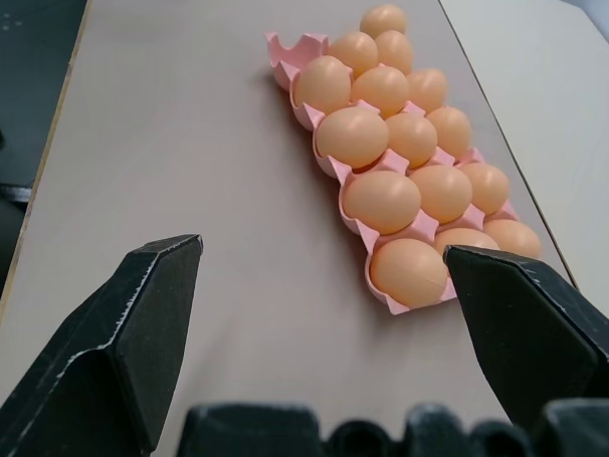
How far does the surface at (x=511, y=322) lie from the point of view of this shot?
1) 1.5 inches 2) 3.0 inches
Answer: 2)
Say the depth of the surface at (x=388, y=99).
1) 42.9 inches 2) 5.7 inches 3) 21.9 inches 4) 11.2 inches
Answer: 4)
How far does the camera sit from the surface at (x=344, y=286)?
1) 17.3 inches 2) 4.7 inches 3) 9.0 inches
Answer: 3)
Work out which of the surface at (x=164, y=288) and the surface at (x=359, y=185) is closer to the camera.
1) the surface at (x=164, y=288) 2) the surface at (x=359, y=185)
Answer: 1)
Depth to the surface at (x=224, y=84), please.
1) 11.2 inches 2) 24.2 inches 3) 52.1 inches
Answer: 1)
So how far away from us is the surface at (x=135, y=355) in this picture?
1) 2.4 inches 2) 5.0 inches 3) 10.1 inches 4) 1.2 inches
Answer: 1)
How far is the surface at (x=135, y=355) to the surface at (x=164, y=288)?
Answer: 0.6 inches
